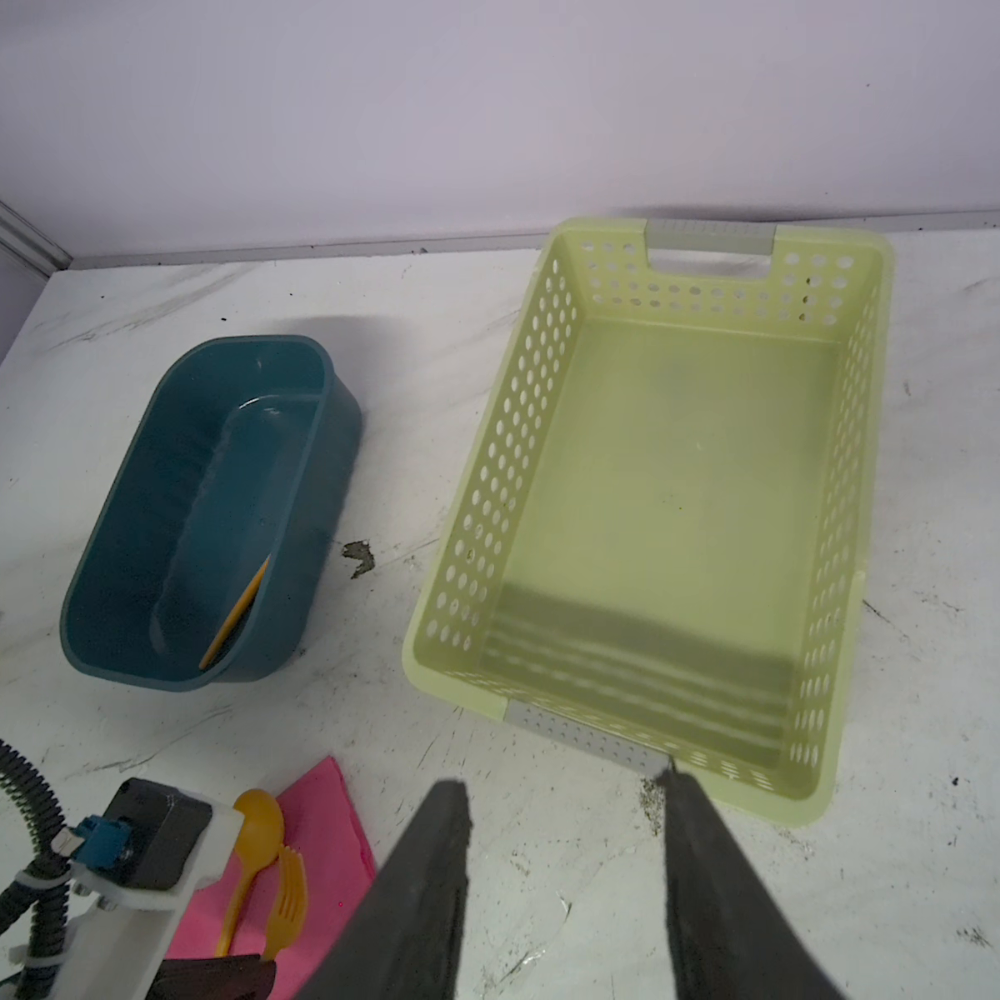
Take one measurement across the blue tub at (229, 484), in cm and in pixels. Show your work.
True span ≈ 17.1 cm
Edge pixels: (116, 479), (329, 549)
Span in the image = √((329 − 116)² + (549 − 479)²) = 224 px
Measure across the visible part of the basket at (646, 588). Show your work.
True span ≈ 29.1 cm
Edge pixels: (611, 756), (696, 222)
Span in the image = √((696 − 611)² + (756 − 222)²) = 541 px
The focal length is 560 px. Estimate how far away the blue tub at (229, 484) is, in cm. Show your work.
Depth = focal length × true span / span in the image = 560 × 17.1 / 224 = 42.8 cm
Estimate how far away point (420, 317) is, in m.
0.493
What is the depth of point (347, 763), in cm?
36.6
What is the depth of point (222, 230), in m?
0.607
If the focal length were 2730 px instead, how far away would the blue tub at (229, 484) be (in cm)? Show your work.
Depth = focal length × true span / span in the image = 2730 × 17.1 / 224 = 208.4 cm
